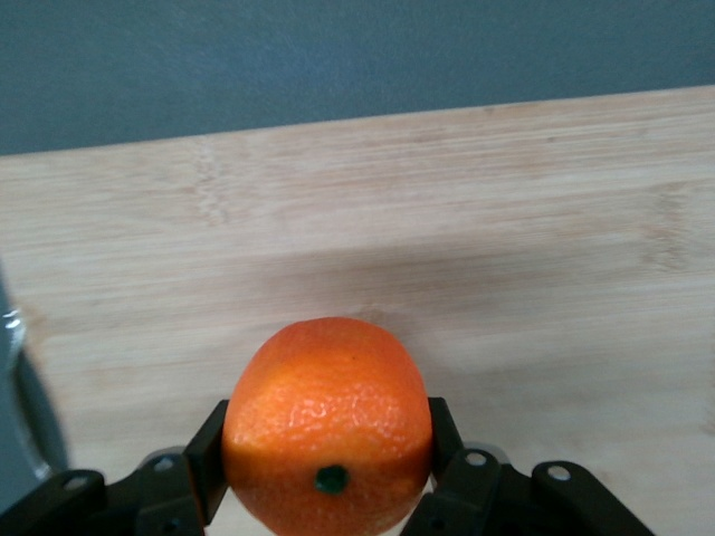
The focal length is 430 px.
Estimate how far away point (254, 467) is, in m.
0.121
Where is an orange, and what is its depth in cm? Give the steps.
Location: (326, 446)
Endpoints: (225, 426), (430, 426)
Size in the image = 430 − 225 = 205 px
Actual size ≈ 6.1 cm
Depth = focal length × actual size / size in the image = 430 × 6.1 / 205 = 12.8 cm
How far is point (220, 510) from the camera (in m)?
0.207
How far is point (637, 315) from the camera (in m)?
0.184
